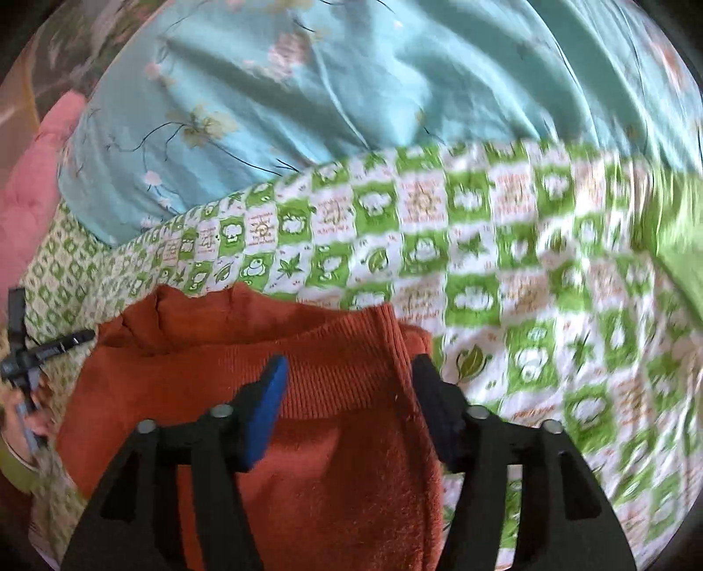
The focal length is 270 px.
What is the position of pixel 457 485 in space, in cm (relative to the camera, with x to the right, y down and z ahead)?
(5.8, 10.4, 10.7)

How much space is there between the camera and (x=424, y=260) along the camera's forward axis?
0.676 feet

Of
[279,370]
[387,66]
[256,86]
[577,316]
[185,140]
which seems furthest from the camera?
[185,140]

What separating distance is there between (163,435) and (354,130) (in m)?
0.250

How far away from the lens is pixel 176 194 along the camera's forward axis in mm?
311

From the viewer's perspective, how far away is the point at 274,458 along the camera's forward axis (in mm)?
126

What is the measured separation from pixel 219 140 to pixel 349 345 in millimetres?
261

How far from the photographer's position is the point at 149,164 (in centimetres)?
27.1

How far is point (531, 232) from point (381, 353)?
0.508 feet

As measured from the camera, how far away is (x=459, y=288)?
176 millimetres

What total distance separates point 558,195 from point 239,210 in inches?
12.11

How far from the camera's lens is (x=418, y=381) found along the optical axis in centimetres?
10.1

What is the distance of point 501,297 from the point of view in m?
0.161

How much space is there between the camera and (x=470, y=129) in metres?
0.187

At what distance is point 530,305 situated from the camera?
14.8cm

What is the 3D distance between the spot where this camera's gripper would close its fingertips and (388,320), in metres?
0.037

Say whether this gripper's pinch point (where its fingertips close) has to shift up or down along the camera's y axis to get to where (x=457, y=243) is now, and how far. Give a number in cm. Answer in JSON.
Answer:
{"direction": "up", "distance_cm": 7.3}

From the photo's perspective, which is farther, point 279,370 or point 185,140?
point 185,140

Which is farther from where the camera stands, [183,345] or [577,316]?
[183,345]

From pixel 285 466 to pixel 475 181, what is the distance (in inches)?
9.38

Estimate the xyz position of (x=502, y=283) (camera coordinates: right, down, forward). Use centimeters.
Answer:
(10.8, -0.4, 16.7)

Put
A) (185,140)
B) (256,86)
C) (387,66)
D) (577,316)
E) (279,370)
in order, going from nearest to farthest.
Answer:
(279,370) < (577,316) < (387,66) < (256,86) < (185,140)

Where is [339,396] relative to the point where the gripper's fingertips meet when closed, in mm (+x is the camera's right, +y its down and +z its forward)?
(-6, 24, 16)

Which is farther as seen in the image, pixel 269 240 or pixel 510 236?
pixel 269 240

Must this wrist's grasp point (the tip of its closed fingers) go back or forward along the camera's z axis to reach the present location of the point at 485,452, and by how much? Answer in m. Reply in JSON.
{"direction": "back", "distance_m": 0.073}

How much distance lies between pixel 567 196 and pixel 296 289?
247 millimetres

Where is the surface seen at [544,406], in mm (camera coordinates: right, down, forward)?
(112, 67, 114)
